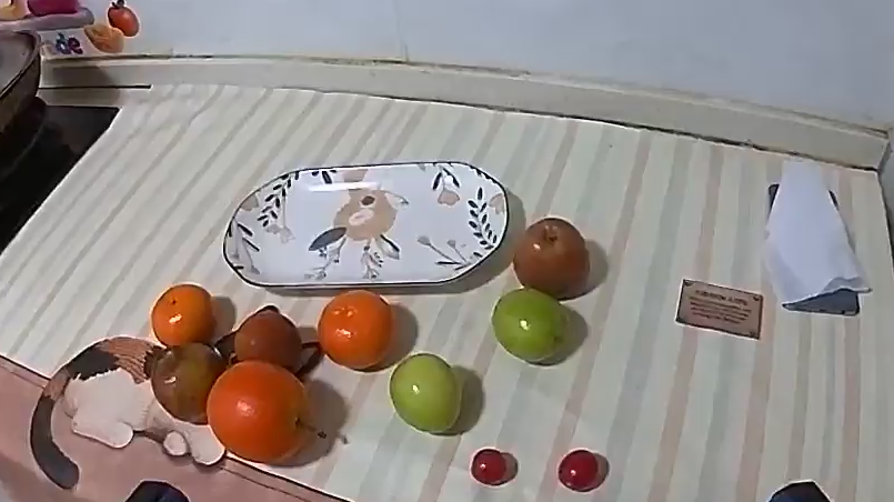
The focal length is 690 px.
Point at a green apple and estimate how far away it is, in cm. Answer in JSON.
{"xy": [423, 387], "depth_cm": 49.5}
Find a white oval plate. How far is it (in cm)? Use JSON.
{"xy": [385, 226], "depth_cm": 65.8}
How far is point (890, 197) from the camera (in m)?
0.65
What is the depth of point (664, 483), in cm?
47.5
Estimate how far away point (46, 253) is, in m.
0.70
